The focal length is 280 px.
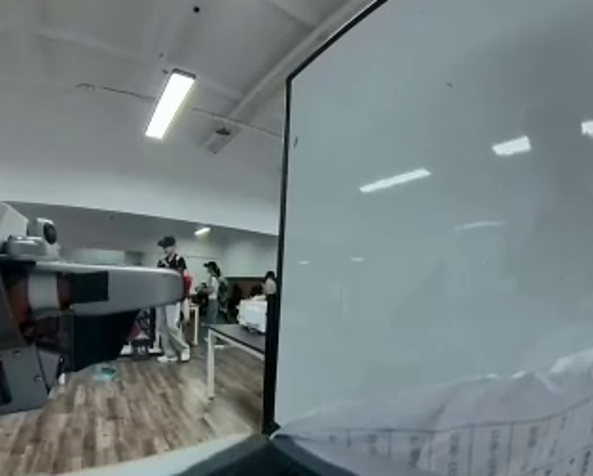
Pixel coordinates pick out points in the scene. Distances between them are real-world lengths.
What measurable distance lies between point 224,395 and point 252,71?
3.592 meters

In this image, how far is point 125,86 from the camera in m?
3.133

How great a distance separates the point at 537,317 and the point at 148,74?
3.973 meters

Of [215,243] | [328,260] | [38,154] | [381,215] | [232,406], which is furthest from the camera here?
[215,243]

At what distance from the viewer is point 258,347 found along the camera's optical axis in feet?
6.330

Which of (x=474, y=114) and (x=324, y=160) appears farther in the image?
(x=324, y=160)

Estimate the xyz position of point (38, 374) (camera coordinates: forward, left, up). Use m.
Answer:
(0.137, 0.178, -0.087)

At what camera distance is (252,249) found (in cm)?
545.1

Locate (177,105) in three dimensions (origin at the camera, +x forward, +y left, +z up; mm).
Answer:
(2532, 1096, 1291)

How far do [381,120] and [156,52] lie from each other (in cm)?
336.7

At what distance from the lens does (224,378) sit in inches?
121.89

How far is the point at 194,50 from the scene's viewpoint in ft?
9.138

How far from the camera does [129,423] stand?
5.761ft

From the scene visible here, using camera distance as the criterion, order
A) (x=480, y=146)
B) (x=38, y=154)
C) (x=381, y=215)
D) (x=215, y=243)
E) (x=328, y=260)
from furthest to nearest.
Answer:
1. (x=215, y=243)
2. (x=38, y=154)
3. (x=328, y=260)
4. (x=381, y=215)
5. (x=480, y=146)

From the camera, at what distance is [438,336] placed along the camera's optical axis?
32.7 centimetres

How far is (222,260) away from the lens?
521.0cm

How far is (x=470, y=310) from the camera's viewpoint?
11.80 inches

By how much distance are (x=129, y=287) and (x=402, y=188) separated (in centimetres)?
37.6

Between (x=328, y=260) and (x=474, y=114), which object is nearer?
(x=474, y=114)

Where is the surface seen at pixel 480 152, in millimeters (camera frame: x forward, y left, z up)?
(323, -223, 110)

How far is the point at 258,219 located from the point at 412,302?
4.645 m

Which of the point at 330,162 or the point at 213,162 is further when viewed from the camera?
the point at 213,162

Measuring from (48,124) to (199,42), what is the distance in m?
2.500
